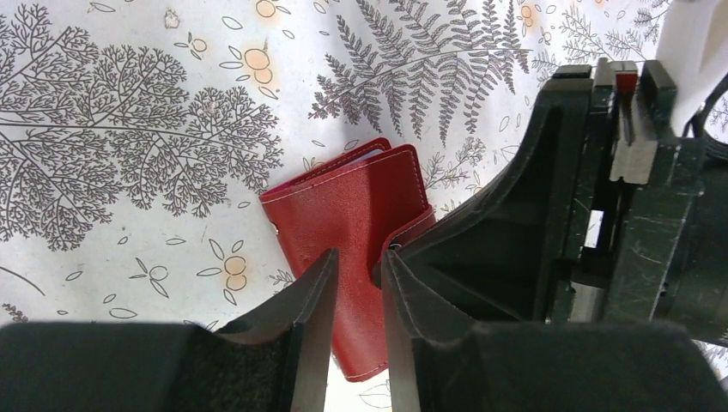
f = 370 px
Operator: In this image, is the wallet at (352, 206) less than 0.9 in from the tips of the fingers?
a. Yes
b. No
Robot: b.
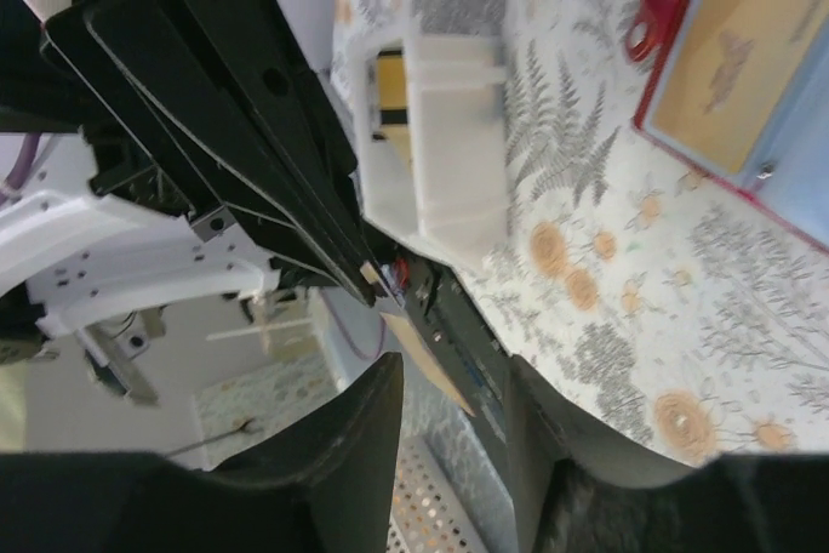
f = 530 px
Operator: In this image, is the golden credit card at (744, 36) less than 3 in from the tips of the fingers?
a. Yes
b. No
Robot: b.
